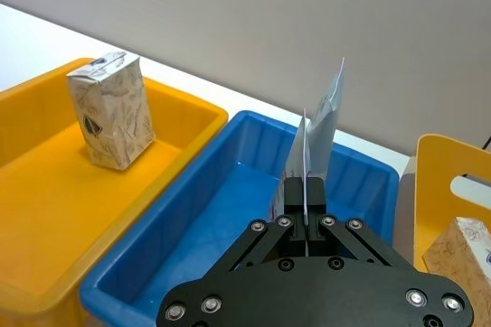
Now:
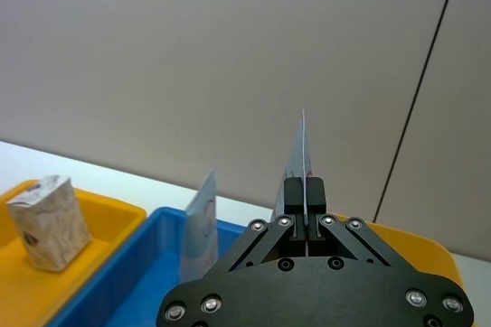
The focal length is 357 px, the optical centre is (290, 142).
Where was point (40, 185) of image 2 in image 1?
[105, 60]
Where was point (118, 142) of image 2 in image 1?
[181, 34]
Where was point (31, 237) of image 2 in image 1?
[93, 123]
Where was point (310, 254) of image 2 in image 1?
moved
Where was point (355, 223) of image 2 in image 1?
on the gripper
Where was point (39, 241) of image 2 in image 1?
[102, 130]
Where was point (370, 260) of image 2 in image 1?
on the gripper
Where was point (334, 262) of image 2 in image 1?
on the gripper
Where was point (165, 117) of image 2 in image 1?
[242, 8]
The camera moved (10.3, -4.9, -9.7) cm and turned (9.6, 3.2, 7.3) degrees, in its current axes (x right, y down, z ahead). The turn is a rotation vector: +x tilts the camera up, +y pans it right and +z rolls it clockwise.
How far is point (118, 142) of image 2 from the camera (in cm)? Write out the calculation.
Match in image 1: (181, 34)
Lens distortion: small
Without the rotation = (181, 34) rotated by (-9.6, -3.2, -7.3) degrees = (154, 111)
Disparity in x = 154 - 118 = 36 px
Pixels from centre = 154 - 290 = -136 px
Depth = (focal length * move right - pixels from centre * move ahead) / disparity = (357 * 10.3 - (-136) * (-9.7)) / 36 = (3677.1 - 1319.2) / 36 = 2357.9 / 36 = 65.5 cm
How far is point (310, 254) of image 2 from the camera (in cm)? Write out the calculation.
Match in image 1: it moved, so can't triangulate
Estimated depth: about 15.4 cm
